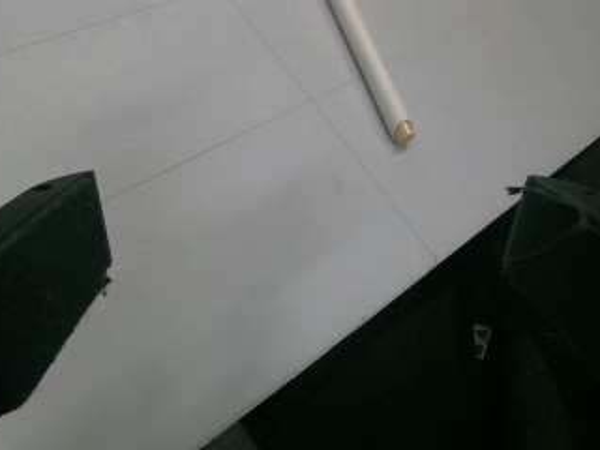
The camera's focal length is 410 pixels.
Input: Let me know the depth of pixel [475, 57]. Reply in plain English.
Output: It's 10.4 in away.
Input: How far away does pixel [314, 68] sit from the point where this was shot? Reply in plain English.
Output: Somewhere near 9.0 in.
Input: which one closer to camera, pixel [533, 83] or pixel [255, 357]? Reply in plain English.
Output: Pixel [255, 357] is closer.
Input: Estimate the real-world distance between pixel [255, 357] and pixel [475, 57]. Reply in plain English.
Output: Around 9.1 in, point to point.
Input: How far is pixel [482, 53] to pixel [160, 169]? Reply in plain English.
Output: Best guess: 8.6 in.
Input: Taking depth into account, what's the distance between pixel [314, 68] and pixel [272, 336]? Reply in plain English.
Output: I'd say 5.8 in.
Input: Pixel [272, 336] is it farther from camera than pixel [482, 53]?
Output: no
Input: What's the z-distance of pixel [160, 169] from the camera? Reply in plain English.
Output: 7.2 in, roughly.
